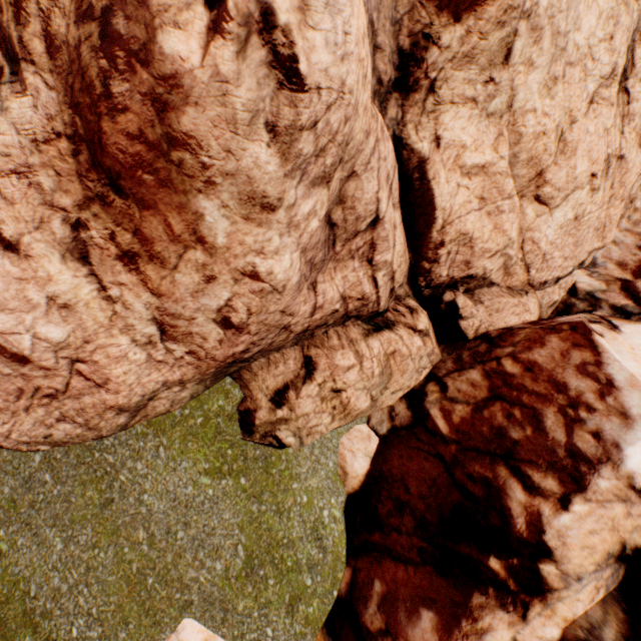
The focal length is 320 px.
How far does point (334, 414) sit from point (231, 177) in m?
3.20

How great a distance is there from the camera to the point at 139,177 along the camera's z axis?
259cm

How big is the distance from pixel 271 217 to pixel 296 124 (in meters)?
0.76

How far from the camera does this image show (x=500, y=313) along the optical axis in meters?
5.16

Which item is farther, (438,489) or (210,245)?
(438,489)

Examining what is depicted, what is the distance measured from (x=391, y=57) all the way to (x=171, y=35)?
254 centimetres

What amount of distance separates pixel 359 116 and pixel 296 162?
2.44ft

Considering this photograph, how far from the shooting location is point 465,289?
522 cm

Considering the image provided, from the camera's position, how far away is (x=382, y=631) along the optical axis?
3.83 metres

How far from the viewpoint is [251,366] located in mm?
4320

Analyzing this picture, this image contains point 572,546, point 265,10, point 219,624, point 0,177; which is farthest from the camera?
point 219,624

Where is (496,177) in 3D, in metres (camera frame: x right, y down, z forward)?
(2.35, -1.90, 4.28)

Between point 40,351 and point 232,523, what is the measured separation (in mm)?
3024

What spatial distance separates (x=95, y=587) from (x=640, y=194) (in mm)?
10369

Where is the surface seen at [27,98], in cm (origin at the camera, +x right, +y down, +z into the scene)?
(-239, -181, 261)

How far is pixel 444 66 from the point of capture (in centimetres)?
358

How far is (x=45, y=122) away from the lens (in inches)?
102

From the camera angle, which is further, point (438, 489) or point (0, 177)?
point (438, 489)

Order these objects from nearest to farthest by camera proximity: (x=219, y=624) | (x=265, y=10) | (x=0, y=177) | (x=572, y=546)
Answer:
(x=265, y=10) → (x=0, y=177) → (x=572, y=546) → (x=219, y=624)

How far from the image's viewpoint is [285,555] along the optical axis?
165 inches

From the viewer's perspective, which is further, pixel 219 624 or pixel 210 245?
pixel 219 624

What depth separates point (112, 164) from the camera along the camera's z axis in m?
2.58

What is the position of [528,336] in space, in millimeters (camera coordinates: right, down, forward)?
(3034, 227, 4680)
